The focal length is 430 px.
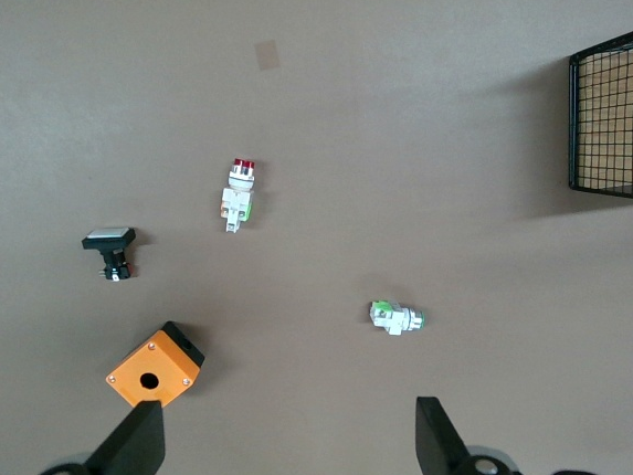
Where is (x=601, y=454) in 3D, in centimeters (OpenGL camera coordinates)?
(41.6, -31.7, -60.9)

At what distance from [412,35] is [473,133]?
0.132m

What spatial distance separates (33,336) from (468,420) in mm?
595

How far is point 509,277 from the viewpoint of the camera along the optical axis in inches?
21.58

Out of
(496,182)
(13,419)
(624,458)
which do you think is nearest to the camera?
(496,182)

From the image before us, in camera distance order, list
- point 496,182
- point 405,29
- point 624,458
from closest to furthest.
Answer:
point 405,29
point 496,182
point 624,458

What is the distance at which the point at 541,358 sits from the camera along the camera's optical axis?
57.4 cm

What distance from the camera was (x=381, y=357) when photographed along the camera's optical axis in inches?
22.32

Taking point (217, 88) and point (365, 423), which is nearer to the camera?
point (217, 88)

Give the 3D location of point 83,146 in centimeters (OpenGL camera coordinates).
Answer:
(-27.2, 10.6, -50.0)

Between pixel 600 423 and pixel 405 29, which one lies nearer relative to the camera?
pixel 405 29

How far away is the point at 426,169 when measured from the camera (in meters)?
0.517

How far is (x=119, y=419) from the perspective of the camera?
1.889 feet

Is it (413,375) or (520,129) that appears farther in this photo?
(413,375)

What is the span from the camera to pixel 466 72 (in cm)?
49.5

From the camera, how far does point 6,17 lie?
46.9 centimetres

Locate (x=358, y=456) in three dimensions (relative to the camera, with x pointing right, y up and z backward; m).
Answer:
(0.060, -0.312, -0.599)

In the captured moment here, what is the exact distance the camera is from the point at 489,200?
1.728ft

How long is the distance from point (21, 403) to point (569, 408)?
0.753 metres

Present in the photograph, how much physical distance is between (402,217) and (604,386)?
0.381 m

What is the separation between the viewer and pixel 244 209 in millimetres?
488

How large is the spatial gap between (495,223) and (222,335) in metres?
0.375

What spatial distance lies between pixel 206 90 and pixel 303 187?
0.513ft
